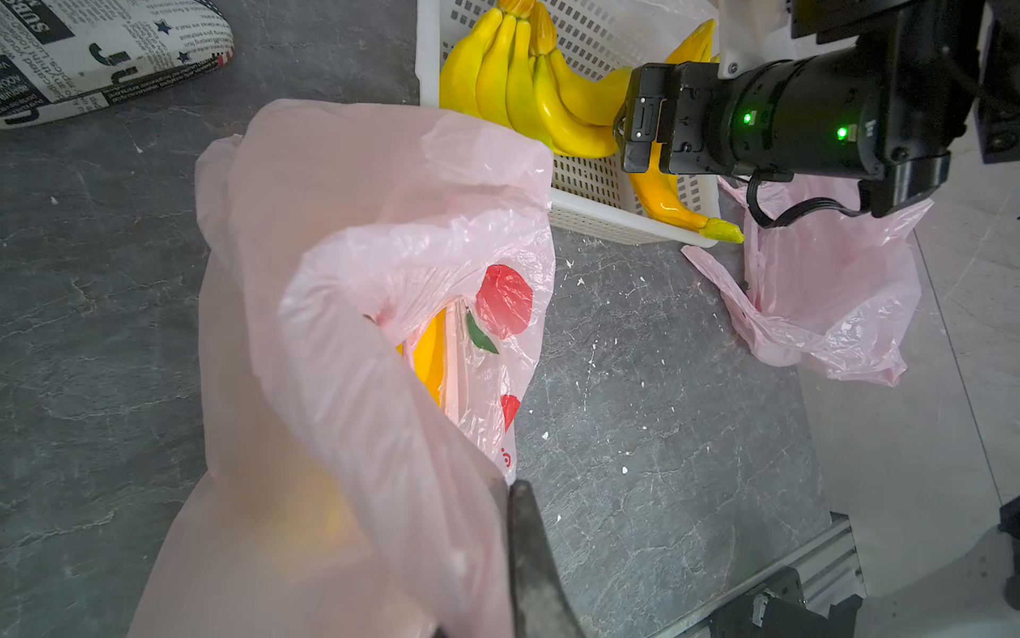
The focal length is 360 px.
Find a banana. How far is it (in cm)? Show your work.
Position in the image: (582, 140)
Edge pixels: (533, 82), (600, 157)
Span in the image = √((600 − 533)² + (157 − 82)²) = 101 px
Physical span ≈ 10.5 cm
Distance = focal length × physical span ÷ span in the image = 360 × 10.5 ÷ 101 = 37.4 cm
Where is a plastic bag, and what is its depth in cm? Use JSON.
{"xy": [823, 313], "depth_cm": 51.0}
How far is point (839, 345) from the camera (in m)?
0.502
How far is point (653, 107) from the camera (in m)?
0.261
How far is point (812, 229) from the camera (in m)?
0.595
